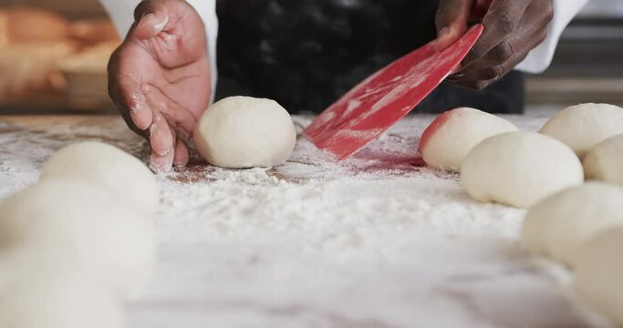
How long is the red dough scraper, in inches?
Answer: 6.6 inches.
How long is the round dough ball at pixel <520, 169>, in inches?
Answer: 3.4 inches.
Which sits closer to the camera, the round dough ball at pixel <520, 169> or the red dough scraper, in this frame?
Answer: The round dough ball.
